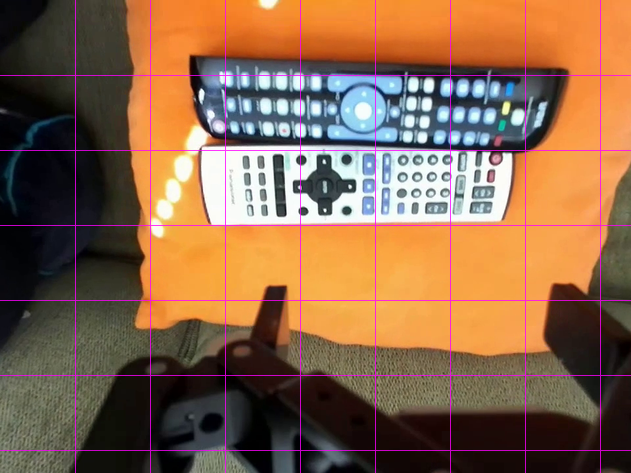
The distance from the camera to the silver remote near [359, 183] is 12.2 in.
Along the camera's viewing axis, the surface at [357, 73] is 10.7 in out.
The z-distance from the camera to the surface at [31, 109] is 18.2 in.
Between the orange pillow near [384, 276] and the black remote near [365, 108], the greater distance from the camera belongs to the orange pillow.
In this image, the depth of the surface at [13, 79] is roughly 19.2 in.
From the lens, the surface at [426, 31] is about 10.6 in away.
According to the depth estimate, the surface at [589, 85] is 11.1 in from the camera.
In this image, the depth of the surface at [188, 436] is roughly 4.4 in.
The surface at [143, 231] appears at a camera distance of 14.6 in.
